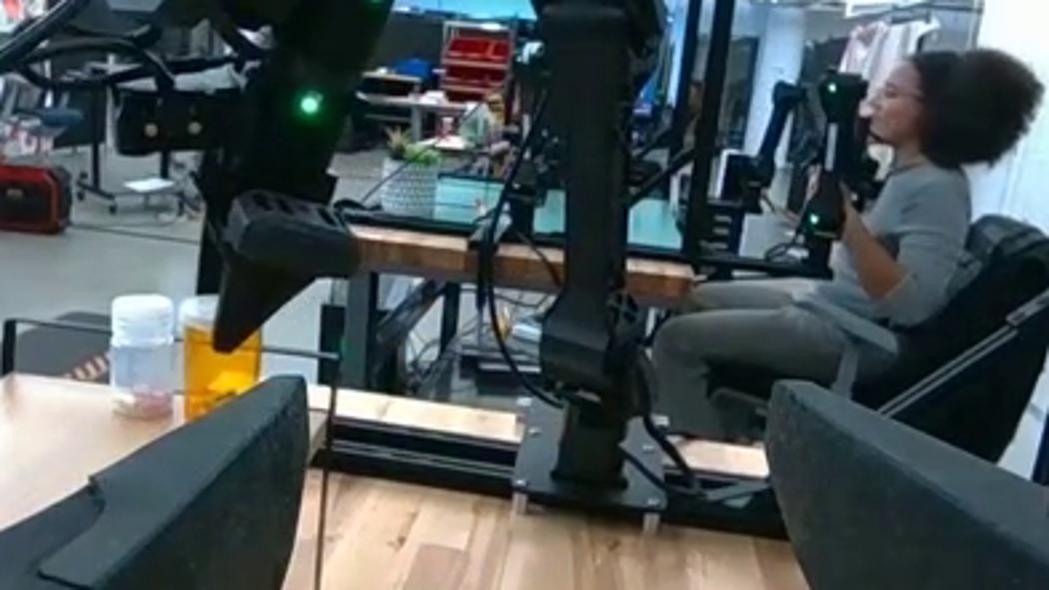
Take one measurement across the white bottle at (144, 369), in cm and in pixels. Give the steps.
Actual span ≈ 6.8 cm
Endpoints: (144, 295), (144, 415)
Apparent span = 415 - 295 = 120 px
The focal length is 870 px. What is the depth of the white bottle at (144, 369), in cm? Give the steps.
Depth = focal length × actual span / apparent span = 870 × 6.8 / 120 = 49.3 cm
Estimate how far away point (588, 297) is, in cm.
67.1
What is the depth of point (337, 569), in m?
0.625
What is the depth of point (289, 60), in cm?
39.9
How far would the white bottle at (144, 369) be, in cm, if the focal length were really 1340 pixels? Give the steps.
Depth = focal length × actual span / apparent span = 1340 × 6.8 / 120 = 75.9 cm
